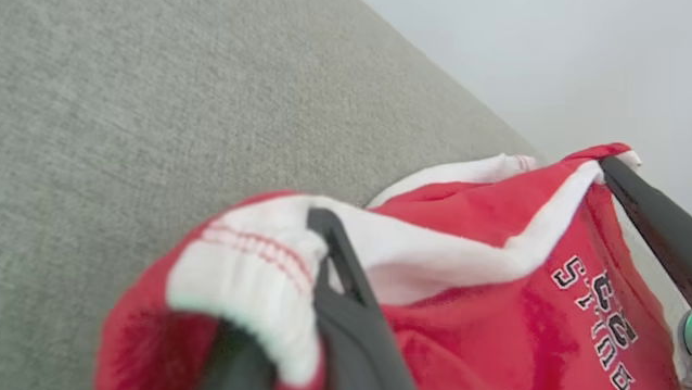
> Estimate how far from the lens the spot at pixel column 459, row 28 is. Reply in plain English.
About 61.4 centimeters.
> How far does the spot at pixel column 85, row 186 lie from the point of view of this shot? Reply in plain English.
About 11.0 centimeters from the camera.
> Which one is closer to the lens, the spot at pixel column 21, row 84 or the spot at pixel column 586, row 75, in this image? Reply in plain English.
That's the spot at pixel column 21, row 84.
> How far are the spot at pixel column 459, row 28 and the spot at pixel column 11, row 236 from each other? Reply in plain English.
That's roughly 58.7 centimeters.
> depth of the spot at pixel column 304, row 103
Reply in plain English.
It's roughly 18.9 centimeters from the lens.
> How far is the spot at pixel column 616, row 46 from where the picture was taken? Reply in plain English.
64.6 centimeters from the camera.
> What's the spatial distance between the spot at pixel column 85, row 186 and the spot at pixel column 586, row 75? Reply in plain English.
68.6 centimeters
